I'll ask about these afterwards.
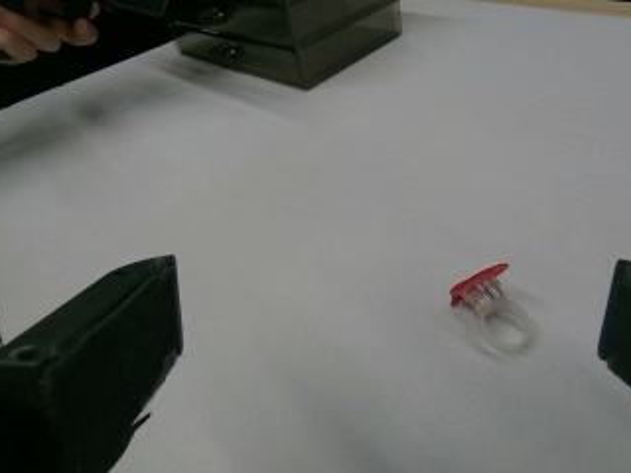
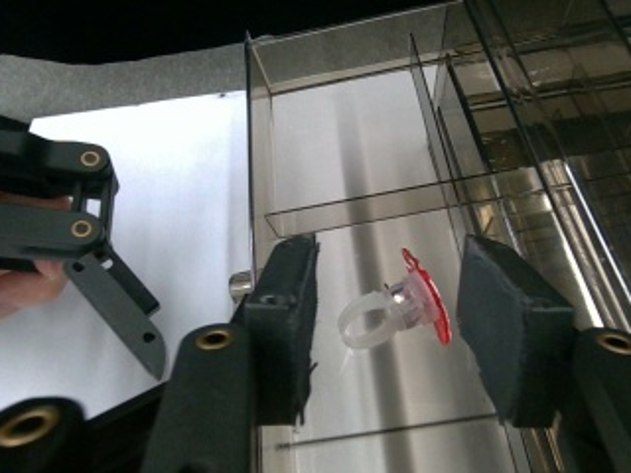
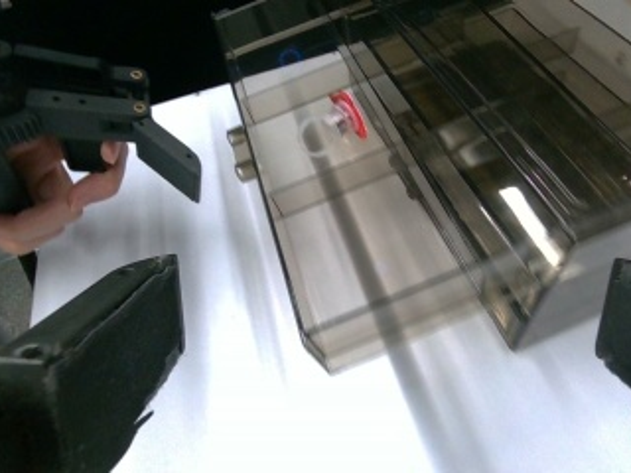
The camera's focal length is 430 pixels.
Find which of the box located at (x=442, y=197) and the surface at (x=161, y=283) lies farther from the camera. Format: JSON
{"value": "box located at (x=442, y=197)"}
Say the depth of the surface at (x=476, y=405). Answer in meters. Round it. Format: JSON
{"value_m": 0.20}
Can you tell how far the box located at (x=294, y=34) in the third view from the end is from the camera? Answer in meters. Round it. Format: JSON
{"value_m": 0.34}
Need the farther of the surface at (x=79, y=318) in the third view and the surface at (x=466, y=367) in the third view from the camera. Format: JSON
{"value": "surface at (x=466, y=367) in the third view"}
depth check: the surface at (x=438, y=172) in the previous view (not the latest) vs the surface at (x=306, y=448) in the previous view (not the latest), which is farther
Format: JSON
{"value": "surface at (x=438, y=172) in the previous view (not the latest)"}
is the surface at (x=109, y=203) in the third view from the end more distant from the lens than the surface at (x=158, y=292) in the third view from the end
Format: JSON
{"value": true}
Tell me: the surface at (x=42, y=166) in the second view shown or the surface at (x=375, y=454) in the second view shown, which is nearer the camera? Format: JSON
{"value": "surface at (x=42, y=166) in the second view shown"}
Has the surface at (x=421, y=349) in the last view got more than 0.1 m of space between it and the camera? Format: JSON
{"value": true}
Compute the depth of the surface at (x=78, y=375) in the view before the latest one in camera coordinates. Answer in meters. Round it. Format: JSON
{"value_m": 0.22}
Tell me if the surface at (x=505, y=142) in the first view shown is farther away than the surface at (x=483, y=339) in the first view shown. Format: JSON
{"value": true}
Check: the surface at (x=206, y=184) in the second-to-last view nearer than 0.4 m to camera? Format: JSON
{"value": true}
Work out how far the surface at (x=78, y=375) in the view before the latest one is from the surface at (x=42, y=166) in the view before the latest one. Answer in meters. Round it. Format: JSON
{"value_m": 0.13}
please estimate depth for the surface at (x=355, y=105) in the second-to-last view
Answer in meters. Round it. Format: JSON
{"value_m": 0.27}
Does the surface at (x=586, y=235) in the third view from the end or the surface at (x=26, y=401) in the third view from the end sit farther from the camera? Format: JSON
{"value": "surface at (x=586, y=235) in the third view from the end"}
